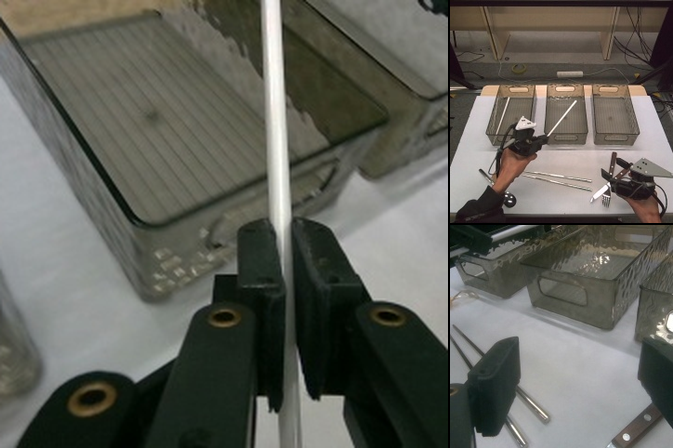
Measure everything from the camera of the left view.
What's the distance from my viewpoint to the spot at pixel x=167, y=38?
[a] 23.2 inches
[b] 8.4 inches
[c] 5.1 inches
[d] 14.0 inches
[d] 14.0 inches
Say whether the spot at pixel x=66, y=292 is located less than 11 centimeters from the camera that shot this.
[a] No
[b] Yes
[a] No
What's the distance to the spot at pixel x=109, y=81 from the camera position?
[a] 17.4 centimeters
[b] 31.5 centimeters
[b] 31.5 centimeters
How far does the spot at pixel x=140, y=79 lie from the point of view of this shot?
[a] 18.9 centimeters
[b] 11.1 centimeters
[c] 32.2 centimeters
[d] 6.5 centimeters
[c] 32.2 centimeters
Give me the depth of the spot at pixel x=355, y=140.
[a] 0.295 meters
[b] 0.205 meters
[b] 0.205 meters
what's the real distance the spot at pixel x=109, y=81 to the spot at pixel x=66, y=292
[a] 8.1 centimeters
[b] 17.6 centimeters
[b] 17.6 centimeters
